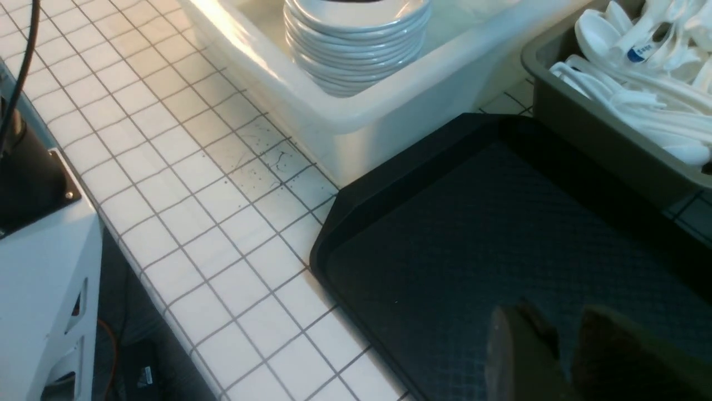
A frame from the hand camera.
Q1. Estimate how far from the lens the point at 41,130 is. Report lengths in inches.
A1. 23in

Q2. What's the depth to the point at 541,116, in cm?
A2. 54cm

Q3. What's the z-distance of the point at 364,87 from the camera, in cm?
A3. 47cm

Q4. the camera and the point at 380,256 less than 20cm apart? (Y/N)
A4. N

